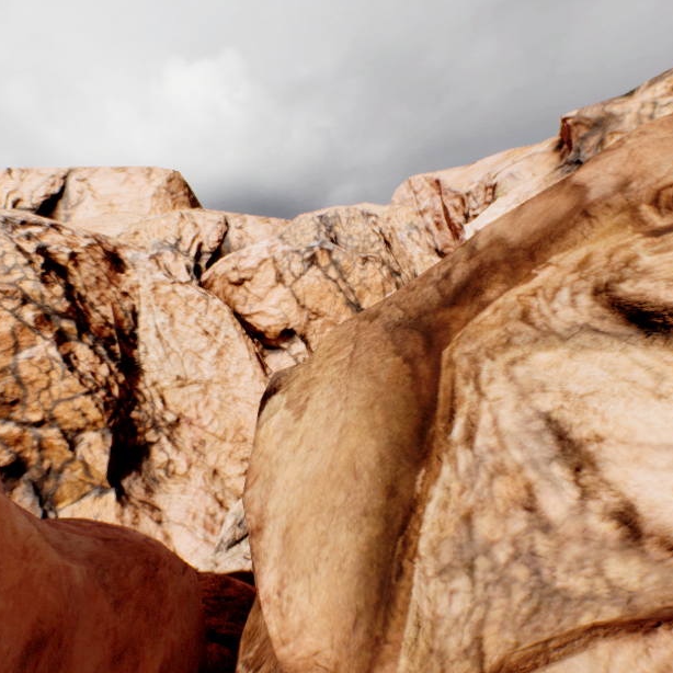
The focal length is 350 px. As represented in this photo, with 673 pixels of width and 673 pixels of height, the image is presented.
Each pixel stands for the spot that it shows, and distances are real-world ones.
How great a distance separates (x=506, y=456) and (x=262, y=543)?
275 centimetres

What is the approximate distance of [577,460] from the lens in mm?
2781

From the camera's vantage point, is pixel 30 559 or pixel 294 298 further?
pixel 294 298

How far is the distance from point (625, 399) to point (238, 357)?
2857 cm

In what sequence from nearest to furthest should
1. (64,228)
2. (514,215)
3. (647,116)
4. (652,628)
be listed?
(652,628), (514,215), (64,228), (647,116)

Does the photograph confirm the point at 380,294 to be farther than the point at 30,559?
Yes

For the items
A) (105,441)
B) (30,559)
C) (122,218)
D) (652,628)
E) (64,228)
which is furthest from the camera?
(122,218)

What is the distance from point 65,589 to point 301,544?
11.3 feet

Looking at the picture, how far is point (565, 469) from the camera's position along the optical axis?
279cm

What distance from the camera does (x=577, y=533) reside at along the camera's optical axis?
250 centimetres

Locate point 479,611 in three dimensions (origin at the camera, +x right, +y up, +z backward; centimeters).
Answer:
(113, -216, -273)

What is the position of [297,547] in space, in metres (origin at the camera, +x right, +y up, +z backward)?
(-0.39, -2.12, -3.50)

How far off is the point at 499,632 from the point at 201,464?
23994mm

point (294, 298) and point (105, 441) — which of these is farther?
point (294, 298)

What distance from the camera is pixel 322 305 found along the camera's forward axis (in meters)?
33.4

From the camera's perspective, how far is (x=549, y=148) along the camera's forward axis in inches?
1412

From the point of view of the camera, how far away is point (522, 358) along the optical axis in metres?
4.39

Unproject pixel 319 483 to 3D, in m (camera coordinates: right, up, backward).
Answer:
(-0.19, -1.63, -3.87)

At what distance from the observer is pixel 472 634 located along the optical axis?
8.89 feet

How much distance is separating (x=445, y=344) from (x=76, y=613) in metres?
6.02

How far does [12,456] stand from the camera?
1830 cm

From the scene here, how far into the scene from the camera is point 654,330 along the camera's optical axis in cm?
340

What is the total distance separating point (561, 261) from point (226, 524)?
20.7 meters
